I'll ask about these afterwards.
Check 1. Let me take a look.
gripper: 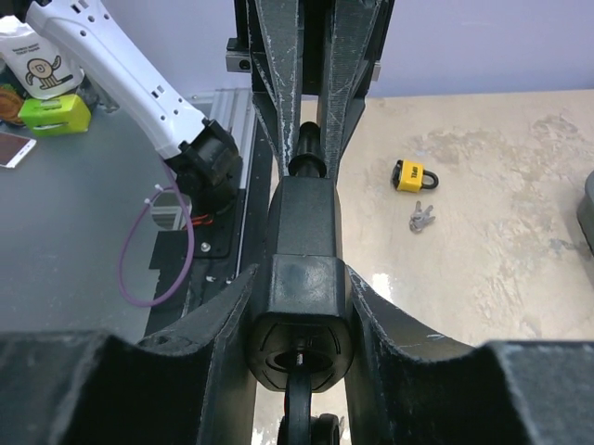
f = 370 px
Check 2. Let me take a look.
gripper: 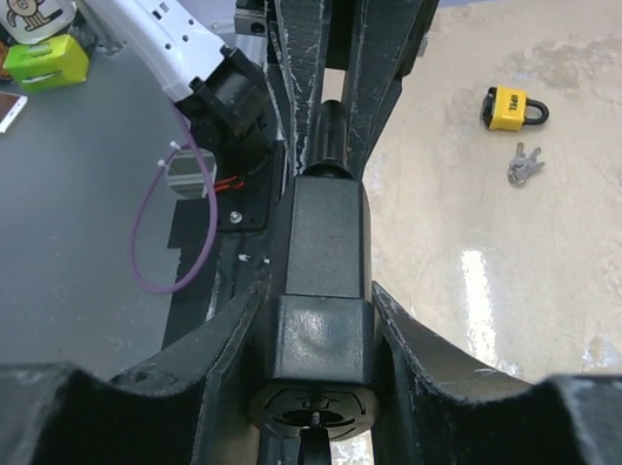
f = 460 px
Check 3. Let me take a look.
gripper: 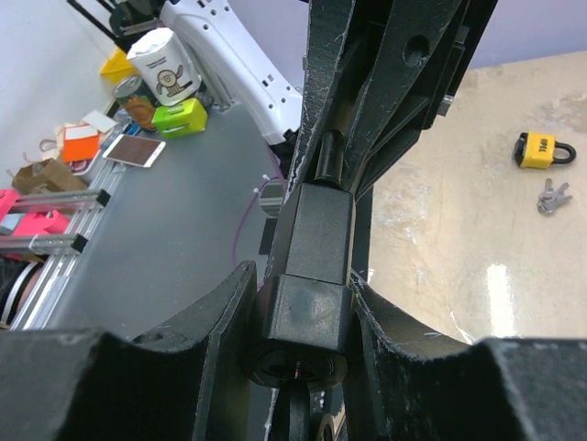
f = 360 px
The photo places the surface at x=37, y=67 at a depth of 88.1 cm.
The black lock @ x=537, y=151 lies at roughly 47.6 cm from the camera.
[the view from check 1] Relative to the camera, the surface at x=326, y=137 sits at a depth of 13.5 cm.
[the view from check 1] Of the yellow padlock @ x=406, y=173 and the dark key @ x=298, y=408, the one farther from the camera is the yellow padlock.
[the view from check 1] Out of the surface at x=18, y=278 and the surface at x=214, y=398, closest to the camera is the surface at x=214, y=398.
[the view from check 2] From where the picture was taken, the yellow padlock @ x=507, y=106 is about 51.0 cm away.
